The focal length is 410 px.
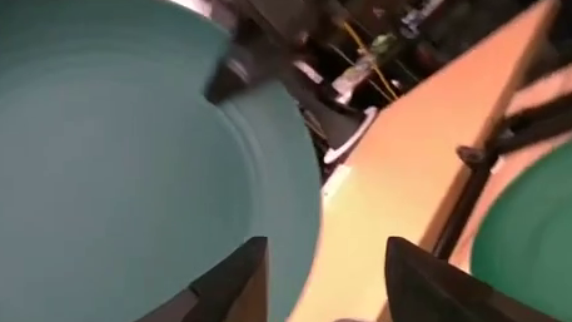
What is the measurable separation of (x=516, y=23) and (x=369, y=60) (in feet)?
4.68

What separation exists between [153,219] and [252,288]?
212mm

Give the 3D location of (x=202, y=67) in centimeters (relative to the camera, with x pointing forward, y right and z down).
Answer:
(28.4, -5.8, -6.4)

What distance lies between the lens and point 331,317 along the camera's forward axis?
2.287 feet

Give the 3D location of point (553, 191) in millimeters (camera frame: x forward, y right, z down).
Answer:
(431, 289, 33)

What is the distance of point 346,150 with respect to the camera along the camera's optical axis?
81.23 inches

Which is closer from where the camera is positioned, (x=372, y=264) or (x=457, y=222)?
(x=457, y=222)

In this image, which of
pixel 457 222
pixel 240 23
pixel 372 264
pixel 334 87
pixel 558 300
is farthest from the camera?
pixel 334 87

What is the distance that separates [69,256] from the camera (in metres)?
0.25

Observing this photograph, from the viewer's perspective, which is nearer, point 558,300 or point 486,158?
point 558,300

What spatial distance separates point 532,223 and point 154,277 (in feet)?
1.27

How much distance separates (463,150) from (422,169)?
0.633ft

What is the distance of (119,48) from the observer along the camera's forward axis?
0.907 feet

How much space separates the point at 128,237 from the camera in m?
0.26

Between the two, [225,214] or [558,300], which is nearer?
[225,214]

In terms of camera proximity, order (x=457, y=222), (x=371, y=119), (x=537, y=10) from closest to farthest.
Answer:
(x=457, y=222), (x=537, y=10), (x=371, y=119)

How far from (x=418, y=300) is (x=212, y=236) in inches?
8.24

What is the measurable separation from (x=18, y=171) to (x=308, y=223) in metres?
0.18

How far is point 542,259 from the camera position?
389 mm

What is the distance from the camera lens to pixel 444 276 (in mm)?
77

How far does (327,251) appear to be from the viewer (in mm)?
960

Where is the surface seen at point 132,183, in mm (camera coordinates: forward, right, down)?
(268, -102, 15)

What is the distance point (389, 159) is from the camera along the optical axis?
3.559 feet
